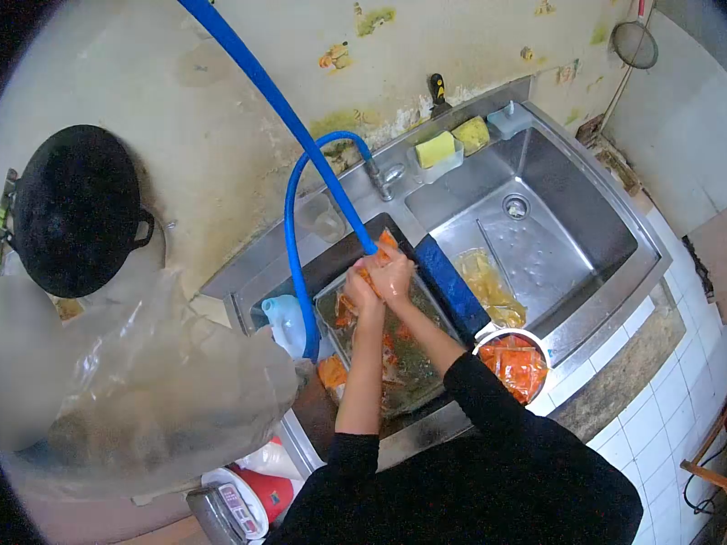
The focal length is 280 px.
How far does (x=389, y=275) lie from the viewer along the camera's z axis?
0.507m

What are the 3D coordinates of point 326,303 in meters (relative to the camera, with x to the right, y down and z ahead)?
(-0.118, 0.096, 0.870)

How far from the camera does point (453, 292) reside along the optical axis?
0.610 m

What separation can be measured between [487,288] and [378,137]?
574 millimetres

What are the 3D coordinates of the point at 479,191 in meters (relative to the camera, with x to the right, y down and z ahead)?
(0.448, -0.321, 0.993)

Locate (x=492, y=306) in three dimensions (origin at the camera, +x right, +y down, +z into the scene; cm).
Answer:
(42.1, 11.0, 84.0)

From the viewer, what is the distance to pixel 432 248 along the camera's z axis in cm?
66.5

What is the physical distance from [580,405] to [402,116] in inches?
60.05

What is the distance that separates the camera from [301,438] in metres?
0.633

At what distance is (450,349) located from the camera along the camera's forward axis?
1.366ft

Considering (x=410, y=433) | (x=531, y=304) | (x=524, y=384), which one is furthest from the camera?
(x=531, y=304)

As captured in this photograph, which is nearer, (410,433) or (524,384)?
(524,384)

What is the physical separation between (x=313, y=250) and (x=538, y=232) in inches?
30.70

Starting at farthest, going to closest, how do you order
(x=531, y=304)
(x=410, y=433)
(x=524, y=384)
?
(x=531, y=304) → (x=410, y=433) → (x=524, y=384)

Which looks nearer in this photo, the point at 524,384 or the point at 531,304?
the point at 524,384

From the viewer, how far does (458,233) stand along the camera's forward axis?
3.150ft

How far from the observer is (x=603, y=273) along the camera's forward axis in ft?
2.382

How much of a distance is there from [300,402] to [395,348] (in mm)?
313

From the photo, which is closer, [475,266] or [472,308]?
[472,308]

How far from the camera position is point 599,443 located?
85.7cm

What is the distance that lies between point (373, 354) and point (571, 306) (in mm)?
770

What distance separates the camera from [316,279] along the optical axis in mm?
861

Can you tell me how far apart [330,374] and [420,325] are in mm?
570
